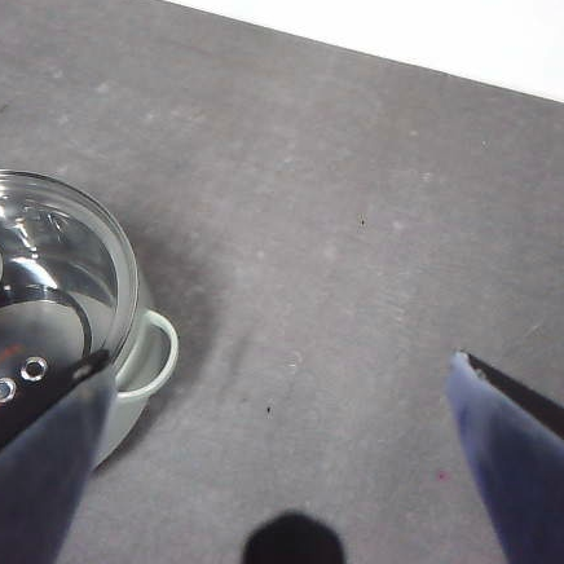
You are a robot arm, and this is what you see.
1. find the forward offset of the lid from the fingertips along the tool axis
About 36.5 cm
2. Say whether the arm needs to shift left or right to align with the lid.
Left
